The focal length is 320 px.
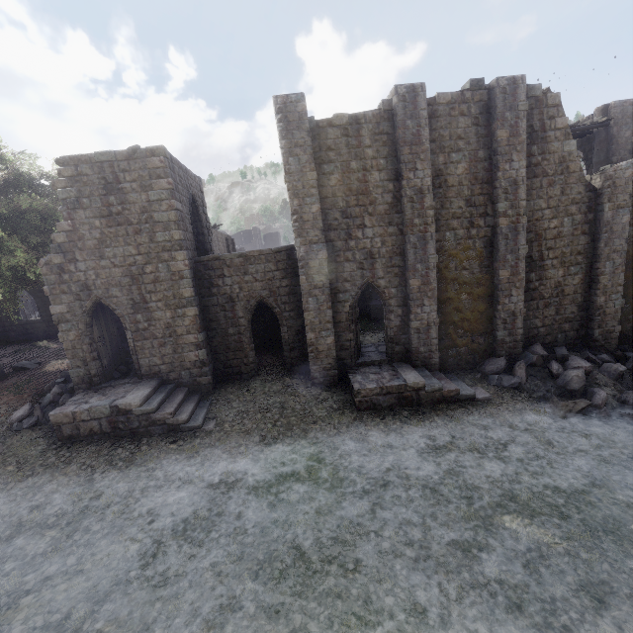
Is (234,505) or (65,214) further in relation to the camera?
(65,214)

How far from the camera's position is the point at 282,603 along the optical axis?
283 inches

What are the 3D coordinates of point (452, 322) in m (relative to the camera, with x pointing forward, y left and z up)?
(15.49, -6.66, -0.31)

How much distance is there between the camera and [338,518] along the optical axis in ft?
30.3

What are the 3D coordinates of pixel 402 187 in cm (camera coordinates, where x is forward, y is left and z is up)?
(1384, -374, 564)

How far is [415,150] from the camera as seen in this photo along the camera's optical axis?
44.2 ft

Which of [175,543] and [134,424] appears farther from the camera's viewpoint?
[134,424]

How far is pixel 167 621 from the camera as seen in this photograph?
6.99 m

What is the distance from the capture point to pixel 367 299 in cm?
2427

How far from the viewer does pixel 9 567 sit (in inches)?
327

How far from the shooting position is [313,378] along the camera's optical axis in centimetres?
1526

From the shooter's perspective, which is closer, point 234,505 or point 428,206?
point 234,505

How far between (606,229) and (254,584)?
64.4 feet

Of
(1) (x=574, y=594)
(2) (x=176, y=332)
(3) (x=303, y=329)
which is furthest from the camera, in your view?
(3) (x=303, y=329)

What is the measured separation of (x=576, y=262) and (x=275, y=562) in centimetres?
1787

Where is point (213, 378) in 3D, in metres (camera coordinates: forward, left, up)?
(15.45, 5.05, -3.02)

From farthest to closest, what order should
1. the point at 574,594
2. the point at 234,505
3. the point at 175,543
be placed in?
the point at 234,505, the point at 175,543, the point at 574,594

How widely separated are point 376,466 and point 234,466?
16.2 ft

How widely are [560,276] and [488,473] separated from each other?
10.7 m

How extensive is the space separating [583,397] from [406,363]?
723cm

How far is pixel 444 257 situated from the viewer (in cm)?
1488

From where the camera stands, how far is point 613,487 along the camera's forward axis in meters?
9.73

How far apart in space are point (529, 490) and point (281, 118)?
52.5 ft
